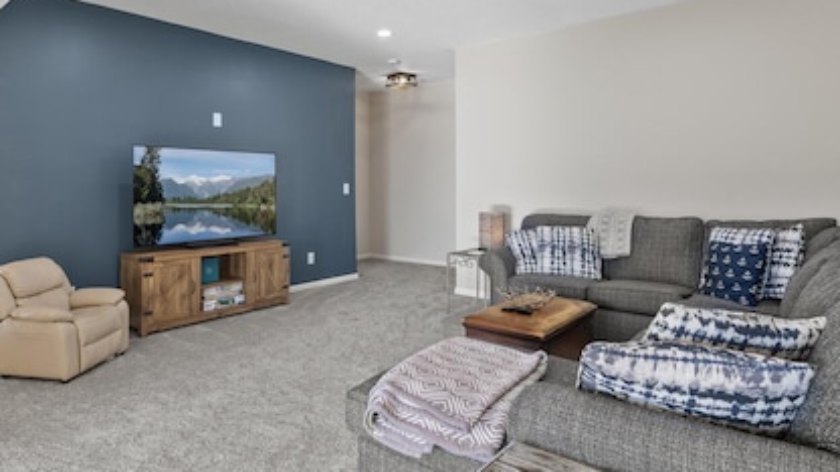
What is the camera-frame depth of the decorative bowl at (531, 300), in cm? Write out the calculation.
Opposite edges: (499, 305), (552, 299)
Actual span parallel to the image plane ≈ 30.9 cm
Span in the image = √((552 − 499)² + (305 − 299)²) = 53 px
Focal length ≈ 540 px
Depth = focal length × actual span ÷ span in the image = 540 × 30.9 ÷ 53 = 314.8 cm
